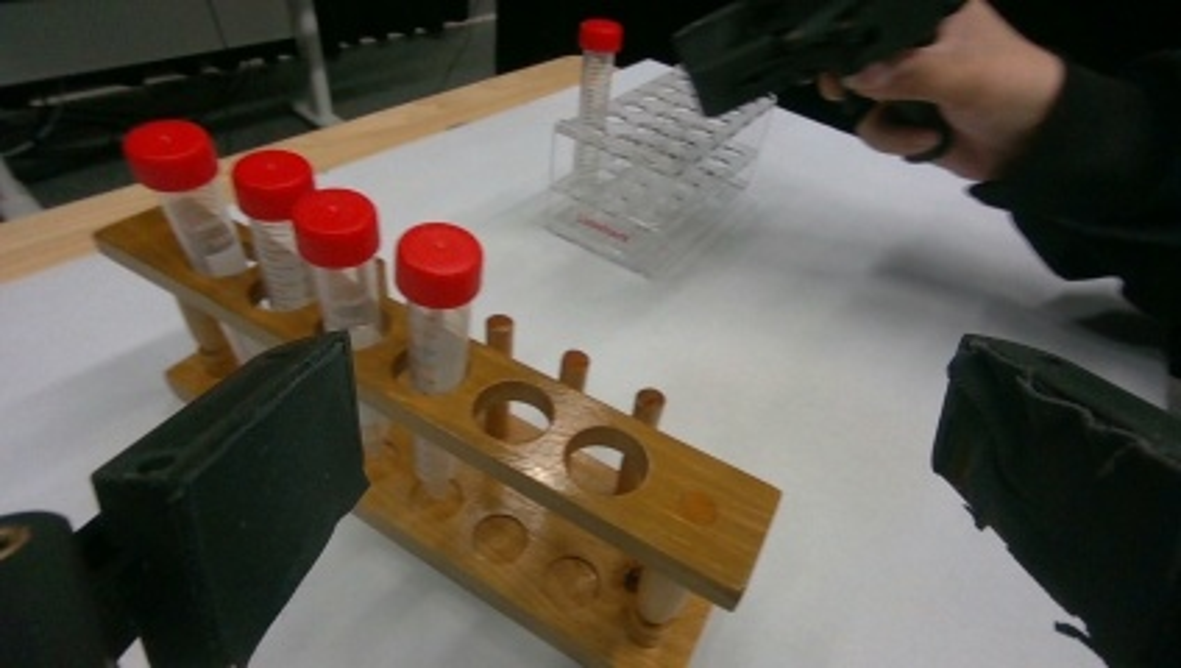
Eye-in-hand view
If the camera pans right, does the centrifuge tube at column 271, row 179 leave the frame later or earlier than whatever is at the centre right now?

Earlier.

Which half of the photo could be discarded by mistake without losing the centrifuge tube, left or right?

Right.

